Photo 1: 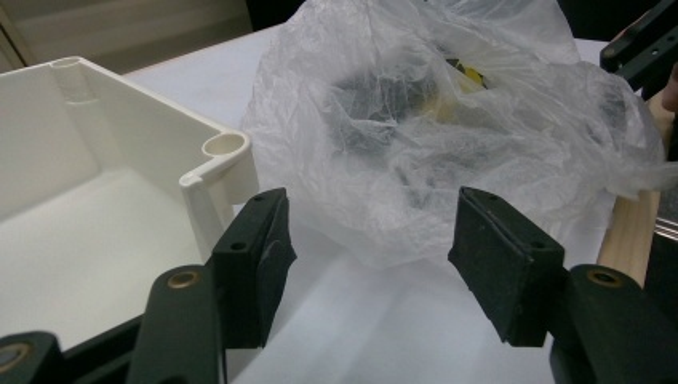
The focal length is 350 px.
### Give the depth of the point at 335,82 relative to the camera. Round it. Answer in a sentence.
The camera is 20 cm from the point at 335,82.

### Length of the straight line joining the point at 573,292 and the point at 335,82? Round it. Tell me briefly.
About 16 cm, straight-line.

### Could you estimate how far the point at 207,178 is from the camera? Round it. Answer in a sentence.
The point at 207,178 sits about 13 cm away.

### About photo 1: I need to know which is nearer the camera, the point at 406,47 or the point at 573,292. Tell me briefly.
Closer: the point at 573,292

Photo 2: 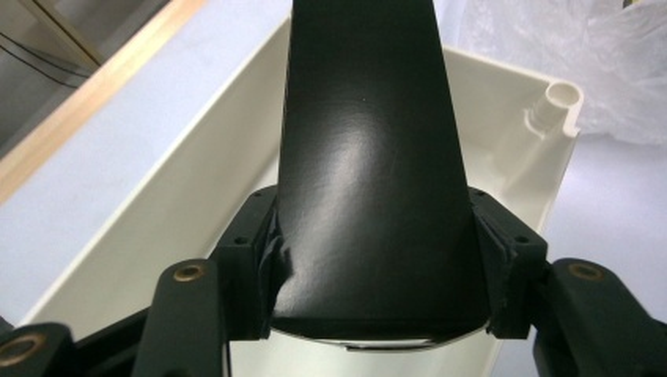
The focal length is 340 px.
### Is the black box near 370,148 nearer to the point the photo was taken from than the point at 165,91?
yes

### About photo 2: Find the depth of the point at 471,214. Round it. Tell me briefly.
Close to 9 cm.

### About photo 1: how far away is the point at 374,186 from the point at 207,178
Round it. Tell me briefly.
approx 8 cm

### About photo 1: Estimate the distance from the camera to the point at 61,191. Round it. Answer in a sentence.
It's about 25 cm away.

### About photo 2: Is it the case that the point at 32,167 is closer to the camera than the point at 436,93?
no

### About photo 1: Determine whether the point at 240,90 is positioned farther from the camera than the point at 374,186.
yes

